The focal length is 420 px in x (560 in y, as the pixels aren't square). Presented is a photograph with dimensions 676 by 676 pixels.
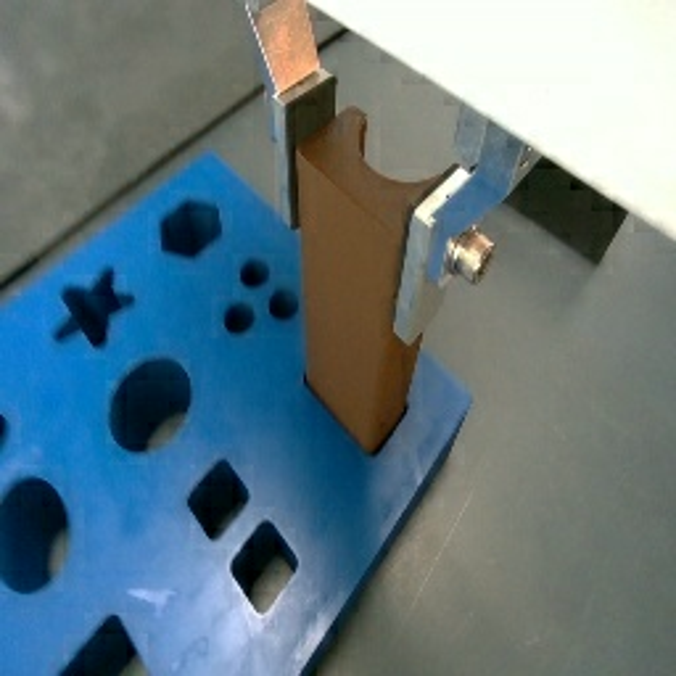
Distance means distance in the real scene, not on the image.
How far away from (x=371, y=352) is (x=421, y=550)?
11.6 cm

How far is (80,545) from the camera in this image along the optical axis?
0.183 m

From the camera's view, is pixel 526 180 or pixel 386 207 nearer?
pixel 386 207

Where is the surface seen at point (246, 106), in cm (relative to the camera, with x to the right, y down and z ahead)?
(-8.4, -17.8, 41.7)

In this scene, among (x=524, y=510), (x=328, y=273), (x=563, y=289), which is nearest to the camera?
(x=328, y=273)

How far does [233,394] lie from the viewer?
0.216m

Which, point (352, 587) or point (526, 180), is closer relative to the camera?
point (352, 587)

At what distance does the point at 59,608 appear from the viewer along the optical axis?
17.2 centimetres

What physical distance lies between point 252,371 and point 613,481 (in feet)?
0.722

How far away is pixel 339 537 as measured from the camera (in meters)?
0.185

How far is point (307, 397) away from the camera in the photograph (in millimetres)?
217

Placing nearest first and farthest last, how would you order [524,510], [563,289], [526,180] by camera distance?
[524,510]
[563,289]
[526,180]

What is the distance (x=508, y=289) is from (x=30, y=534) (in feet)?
1.067

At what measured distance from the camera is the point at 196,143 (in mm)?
390

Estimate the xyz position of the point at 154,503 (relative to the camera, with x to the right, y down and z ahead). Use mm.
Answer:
(-82, 57, 192)

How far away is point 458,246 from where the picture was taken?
4.16 inches

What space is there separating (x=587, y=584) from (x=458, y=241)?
19.6 centimetres

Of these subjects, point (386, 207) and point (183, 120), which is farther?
point (183, 120)

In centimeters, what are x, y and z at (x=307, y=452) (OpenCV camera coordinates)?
(-1.1, 4.1, 20.2)

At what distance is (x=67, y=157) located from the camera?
335mm

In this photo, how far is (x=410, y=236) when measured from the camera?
0.113m

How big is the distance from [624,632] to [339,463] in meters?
0.163

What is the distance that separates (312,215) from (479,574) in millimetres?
174
